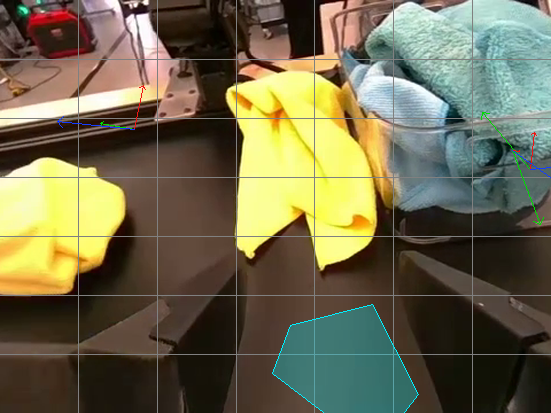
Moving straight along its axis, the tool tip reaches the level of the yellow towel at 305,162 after 22.6 cm.
